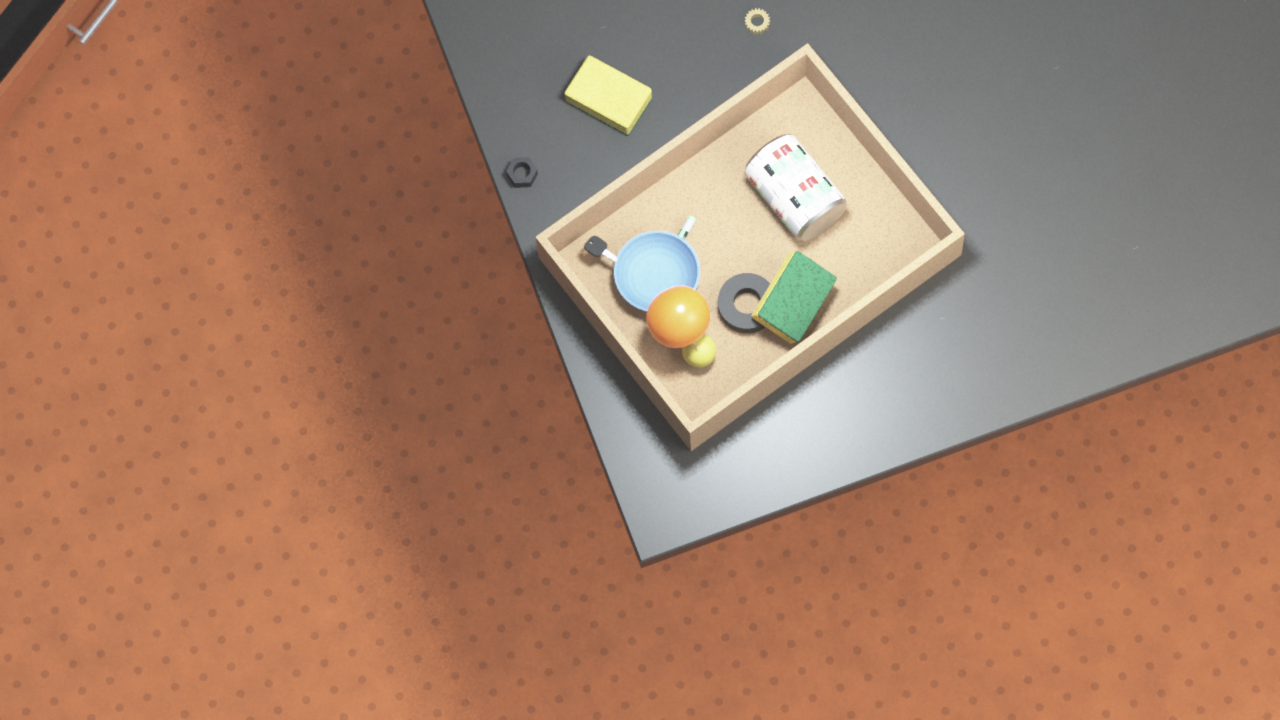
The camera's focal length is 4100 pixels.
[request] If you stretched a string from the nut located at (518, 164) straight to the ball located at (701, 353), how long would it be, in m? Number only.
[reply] 0.33
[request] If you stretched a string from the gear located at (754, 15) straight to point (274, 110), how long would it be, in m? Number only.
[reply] 0.99
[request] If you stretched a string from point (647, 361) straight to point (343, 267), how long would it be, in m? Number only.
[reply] 0.92
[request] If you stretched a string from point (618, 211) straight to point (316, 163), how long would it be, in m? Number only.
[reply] 0.91
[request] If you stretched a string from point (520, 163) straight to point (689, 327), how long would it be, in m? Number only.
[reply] 0.32
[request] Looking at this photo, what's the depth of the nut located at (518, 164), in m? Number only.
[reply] 4.88
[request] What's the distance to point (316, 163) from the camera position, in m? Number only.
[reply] 5.67
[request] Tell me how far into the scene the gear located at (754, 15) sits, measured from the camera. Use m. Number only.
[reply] 4.94
